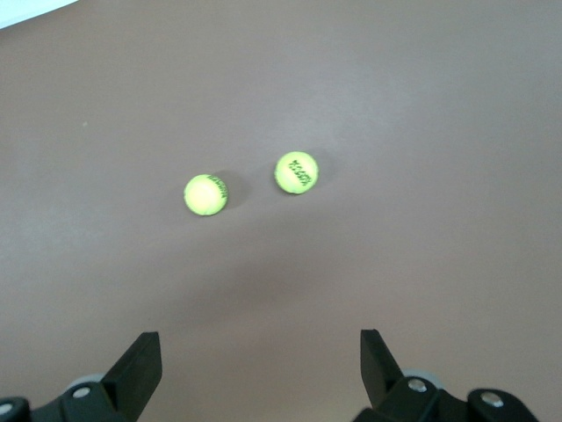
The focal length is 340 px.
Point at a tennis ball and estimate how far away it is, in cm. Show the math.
Pixel: (205, 193)
Edge pixels: (184, 194), (226, 194)
Size in pixels = 226 - 184 = 42 px
Real size ≈ 6.8 cm
Distance = focal length * real size / size in pixels = 340 * 6.8 / 42 = 55.0 cm
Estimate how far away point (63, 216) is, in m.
0.609
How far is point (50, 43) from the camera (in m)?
0.575
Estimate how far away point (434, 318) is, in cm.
61.8
